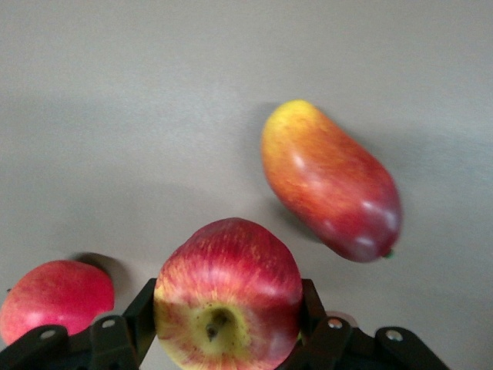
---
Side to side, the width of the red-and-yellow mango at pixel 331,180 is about 6.0 cm.
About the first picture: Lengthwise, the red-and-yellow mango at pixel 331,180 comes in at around 11.5 cm.
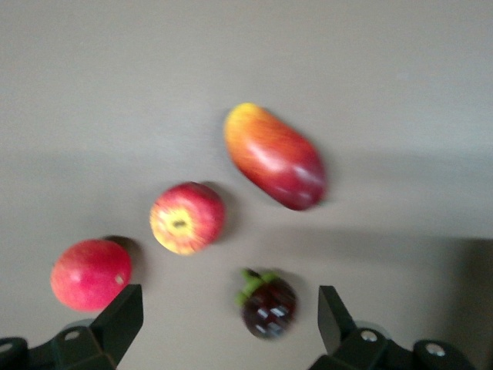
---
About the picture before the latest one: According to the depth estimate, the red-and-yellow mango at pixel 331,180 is 17.8 cm from the camera.
